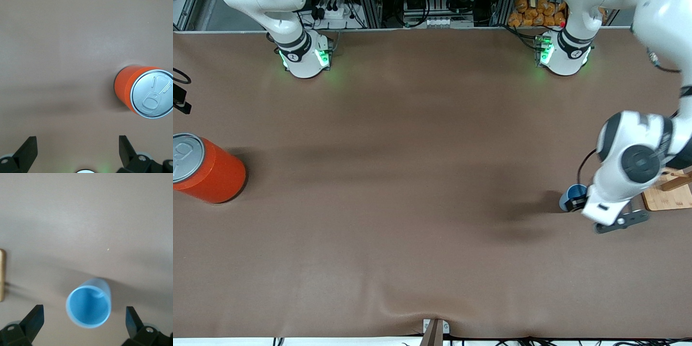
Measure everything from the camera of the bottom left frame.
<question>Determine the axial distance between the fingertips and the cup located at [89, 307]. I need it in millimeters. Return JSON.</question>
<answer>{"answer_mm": 141}</answer>
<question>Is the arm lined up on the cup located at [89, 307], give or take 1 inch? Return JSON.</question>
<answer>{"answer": false}</answer>
